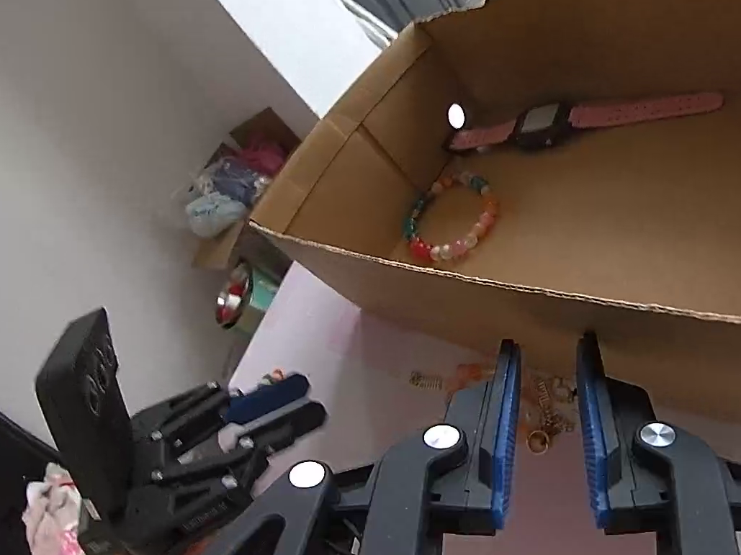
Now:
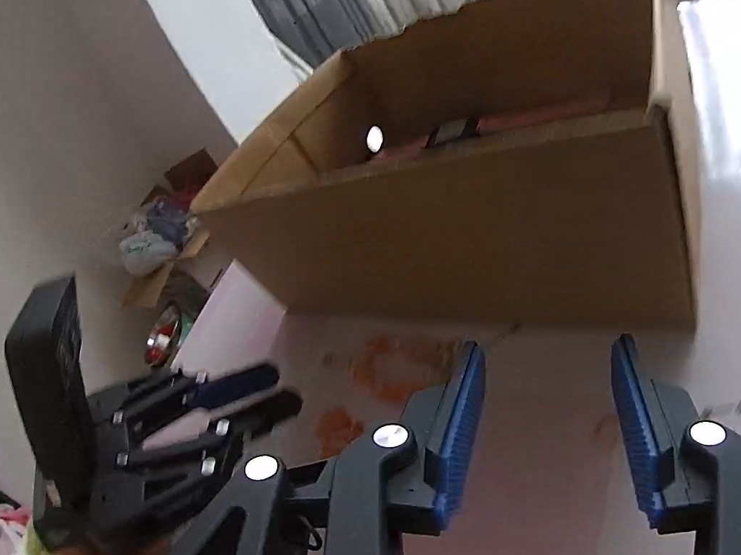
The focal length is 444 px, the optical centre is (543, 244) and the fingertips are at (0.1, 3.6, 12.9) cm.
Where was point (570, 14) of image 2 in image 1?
out of view
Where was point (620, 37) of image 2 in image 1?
[740, 29]
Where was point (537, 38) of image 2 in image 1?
[640, 20]
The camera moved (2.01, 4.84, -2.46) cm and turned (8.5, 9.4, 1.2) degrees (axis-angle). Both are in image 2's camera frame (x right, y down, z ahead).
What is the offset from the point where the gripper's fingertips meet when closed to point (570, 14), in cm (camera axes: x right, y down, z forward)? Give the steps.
Match in image 1: out of view, so can't triangulate
Depth by eye ≈ 29.2 cm
Right of the camera ≈ 2.0 cm
Down from the camera ≈ -16.8 cm
From the fingertips = (right, down, depth) − fingertips = (2.0, -16.8, 29.2) − (0.1, 3.6, 12.9) = (1.9, -20.4, 16.3) cm
Between the fingers? no
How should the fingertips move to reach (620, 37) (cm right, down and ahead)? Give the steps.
Match in image 1: (740, 29)
Lens distortion: too large to triangulate
Depth by eye ≈ 29.6 cm
Right of the camera ≈ 5.6 cm
Down from the camera ≈ -15.1 cm
From the fingertips = (right, down, depth) − fingertips = (5.6, -15.1, 29.6) − (0.1, 3.6, 12.9) = (5.5, -18.7, 16.7) cm
Between the fingers? no
